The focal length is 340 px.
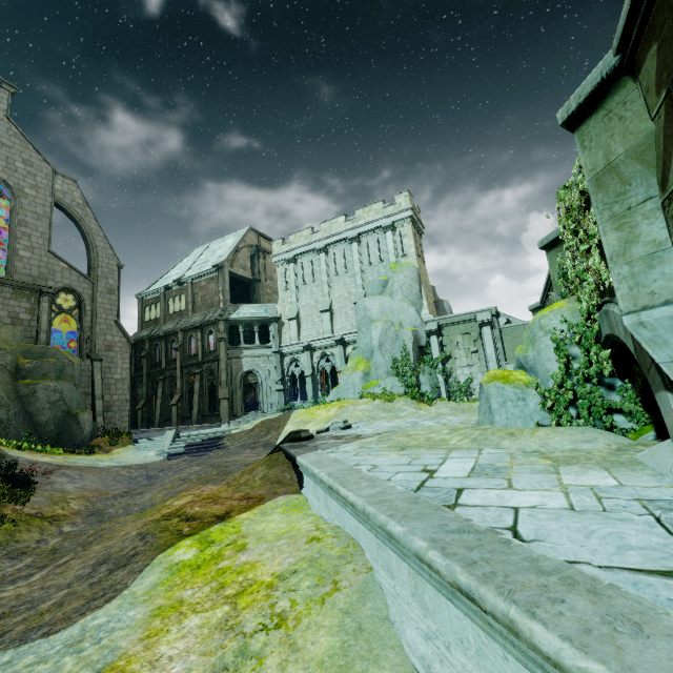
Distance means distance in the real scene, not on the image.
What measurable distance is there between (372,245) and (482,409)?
2148 centimetres

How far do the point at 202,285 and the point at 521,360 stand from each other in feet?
103

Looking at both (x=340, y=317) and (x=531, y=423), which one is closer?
(x=531, y=423)

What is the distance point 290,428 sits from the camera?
1900 cm

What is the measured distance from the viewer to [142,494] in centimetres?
1224

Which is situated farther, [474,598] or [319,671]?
[319,671]

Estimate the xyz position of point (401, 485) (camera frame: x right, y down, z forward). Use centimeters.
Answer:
(90, 206, 467)

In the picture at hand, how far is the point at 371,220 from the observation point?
2811 centimetres

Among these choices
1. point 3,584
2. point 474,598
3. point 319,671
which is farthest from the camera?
point 3,584

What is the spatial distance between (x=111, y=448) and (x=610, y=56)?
25.0 m

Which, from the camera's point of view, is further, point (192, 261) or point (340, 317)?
point (192, 261)

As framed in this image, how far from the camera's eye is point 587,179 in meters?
4.59

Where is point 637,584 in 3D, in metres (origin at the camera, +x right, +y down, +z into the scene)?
(1.80, 1.48, 2.01)

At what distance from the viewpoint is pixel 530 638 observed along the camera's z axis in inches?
67.4

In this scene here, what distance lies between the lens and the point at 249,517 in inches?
266

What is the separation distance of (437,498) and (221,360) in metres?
27.4

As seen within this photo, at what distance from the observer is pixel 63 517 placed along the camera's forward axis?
10.1m

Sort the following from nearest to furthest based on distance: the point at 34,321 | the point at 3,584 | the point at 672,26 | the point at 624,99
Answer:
the point at 672,26 < the point at 624,99 < the point at 3,584 < the point at 34,321

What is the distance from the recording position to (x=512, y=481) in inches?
171

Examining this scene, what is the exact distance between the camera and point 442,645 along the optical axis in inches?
105

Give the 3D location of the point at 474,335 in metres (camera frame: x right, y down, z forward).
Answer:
(9.44, -0.04, 22.97)

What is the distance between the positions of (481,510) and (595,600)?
63.9 inches

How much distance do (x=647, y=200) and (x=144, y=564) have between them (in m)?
8.90
